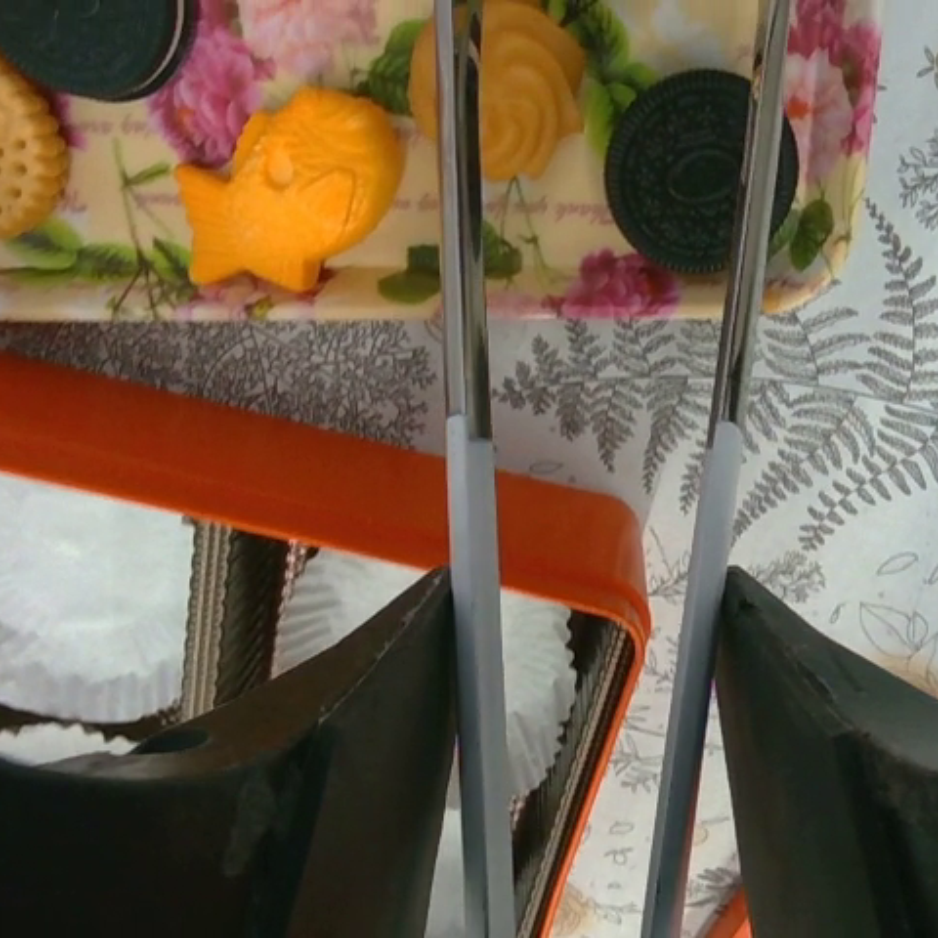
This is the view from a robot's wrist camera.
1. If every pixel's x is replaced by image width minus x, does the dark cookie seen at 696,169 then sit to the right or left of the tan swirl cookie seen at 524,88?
left
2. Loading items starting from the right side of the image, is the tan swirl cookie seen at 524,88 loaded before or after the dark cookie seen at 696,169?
after
